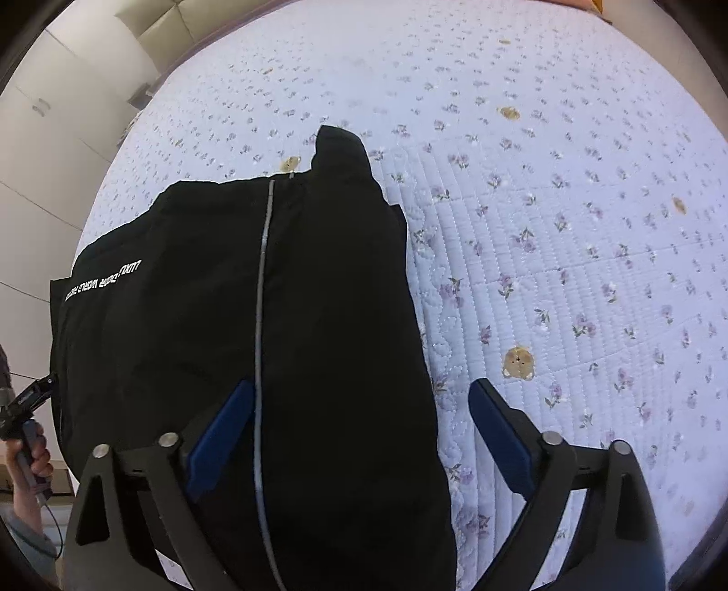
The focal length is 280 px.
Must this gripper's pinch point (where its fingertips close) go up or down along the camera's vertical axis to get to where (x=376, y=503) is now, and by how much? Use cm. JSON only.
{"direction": "down", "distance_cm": 5.8}

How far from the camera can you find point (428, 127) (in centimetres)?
25.5

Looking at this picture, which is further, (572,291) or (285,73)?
(285,73)

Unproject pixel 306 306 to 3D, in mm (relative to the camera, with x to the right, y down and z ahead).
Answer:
(-29, 3, 142)

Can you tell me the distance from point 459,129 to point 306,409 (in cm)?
29.2

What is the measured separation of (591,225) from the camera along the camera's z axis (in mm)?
181

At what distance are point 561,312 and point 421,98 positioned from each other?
28.7 cm

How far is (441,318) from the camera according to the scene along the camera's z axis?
0.19m

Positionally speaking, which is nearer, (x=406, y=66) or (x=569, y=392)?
(x=569, y=392)

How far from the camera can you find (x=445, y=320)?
18.6 cm

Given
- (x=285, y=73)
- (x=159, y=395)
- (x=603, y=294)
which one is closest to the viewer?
(x=159, y=395)

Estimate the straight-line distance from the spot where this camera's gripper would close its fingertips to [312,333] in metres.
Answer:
0.03

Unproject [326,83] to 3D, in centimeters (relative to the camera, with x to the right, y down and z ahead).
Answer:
(-5.6, -33.4, 33.3)

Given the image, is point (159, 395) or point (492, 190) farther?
point (492, 190)

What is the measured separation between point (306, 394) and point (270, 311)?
0.05 metres

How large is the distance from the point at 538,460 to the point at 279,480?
10.7 centimetres

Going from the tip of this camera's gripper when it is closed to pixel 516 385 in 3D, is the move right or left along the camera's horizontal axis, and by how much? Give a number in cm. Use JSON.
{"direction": "right", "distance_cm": 9.9}

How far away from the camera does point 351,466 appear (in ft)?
0.37

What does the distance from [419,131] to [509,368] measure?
0.802 feet

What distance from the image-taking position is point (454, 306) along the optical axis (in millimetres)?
187

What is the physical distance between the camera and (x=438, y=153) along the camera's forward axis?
0.24 meters

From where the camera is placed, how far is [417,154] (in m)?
0.24

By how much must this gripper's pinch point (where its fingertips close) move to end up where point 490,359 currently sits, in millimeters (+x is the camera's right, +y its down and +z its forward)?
(82, 2, 40)

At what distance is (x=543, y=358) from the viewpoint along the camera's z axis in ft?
0.52

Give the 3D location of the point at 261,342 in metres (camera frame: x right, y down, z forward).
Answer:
(-0.052, 0.021, 0.136)

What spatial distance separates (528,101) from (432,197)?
0.21 metres

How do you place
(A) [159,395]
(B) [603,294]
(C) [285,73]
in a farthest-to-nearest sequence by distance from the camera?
(C) [285,73] → (B) [603,294] → (A) [159,395]
